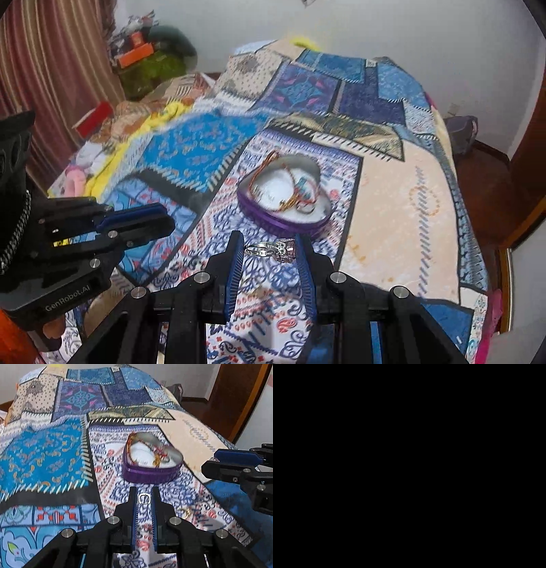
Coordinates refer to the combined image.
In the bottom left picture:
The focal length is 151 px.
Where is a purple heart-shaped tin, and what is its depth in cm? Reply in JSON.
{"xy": [148, 476], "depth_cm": 21.3}
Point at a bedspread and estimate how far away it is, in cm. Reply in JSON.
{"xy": [47, 452], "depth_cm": 23.8}
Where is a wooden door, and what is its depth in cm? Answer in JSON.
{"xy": [243, 369], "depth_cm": 135.7}
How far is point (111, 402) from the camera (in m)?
0.527
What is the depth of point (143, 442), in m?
0.277
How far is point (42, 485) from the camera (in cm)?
18.4
